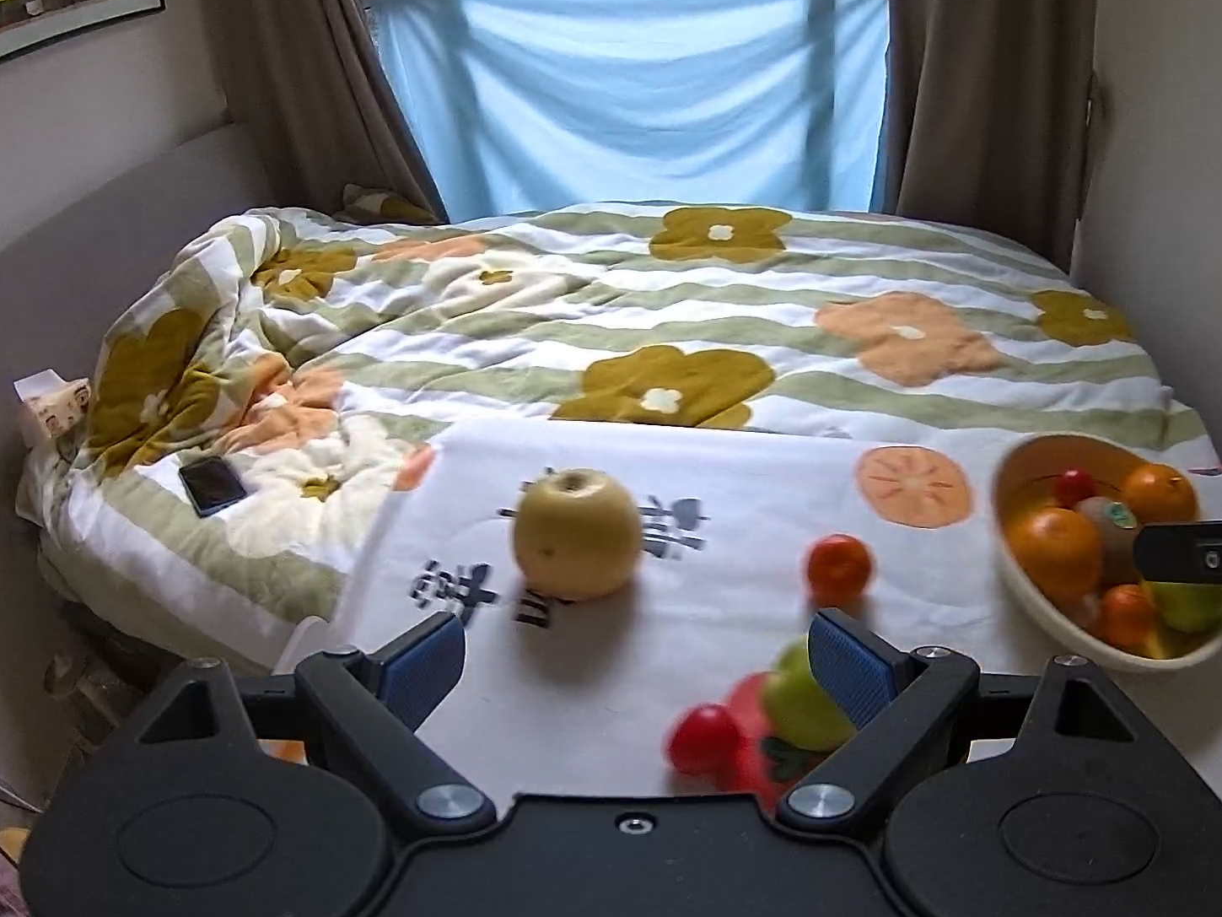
With columns numbered from the right edge, is the column shift that would bring the small tangerine near <838, 567> to the centre negative or positive?
Positive.
If the robot was trying to centre the dark phone, did its aim overshoot to the left?
No.
To slide the small red fruit near <705, 736> until it touches the dark phone, which way, left or right, must the small red fruit near <705, 736> be pushed as seen in the image?
Left.
Would the small red fruit near <705, 736> have a smaller row number than the dark phone in an image array where row 0 is the top?
No.
In the OpenGL convention, where the camera looks down the negative z axis, which object has a z value nearer to zero, the small red fruit near <705, 736> or the dark phone?
The small red fruit.
A laser rangefinder at the camera fires one pulse that strikes both the small red fruit near <705, 736> and the dark phone. Does the reflection off the small red fruit near <705, 736> come back earlier?
Yes.
